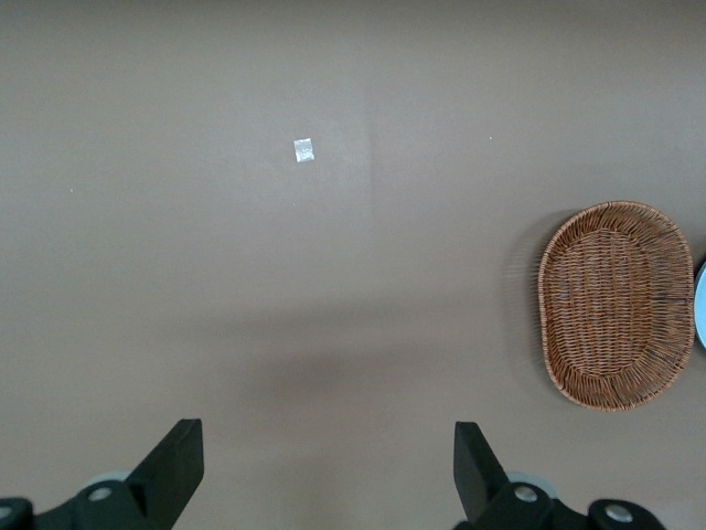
Please tell me the depth of the spot at pixel x=121, y=32 as seen from the camera. A rough figure will do. Say it as you would aloud.
Answer:
Five hundred fifty-eight millimetres
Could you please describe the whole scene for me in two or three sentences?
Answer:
The view shows a mostly bare, greyish surface with a soft shadow across it and a small, shiny, pale square near the upper middle. A brown wicker basket sits on the right, with part of a light blue object just beyond it at the edge. The two dark fingers of the gripper reach in from the bottom corners.
What's the depth of the basket at pixel x=617, y=304 in this frame? A rough figure will do. Say it as you would aloud.
Answer:
Six hundred thirty millimetres
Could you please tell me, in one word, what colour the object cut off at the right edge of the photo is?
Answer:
Blue
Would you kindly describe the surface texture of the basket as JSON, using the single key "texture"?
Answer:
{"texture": "woven"}
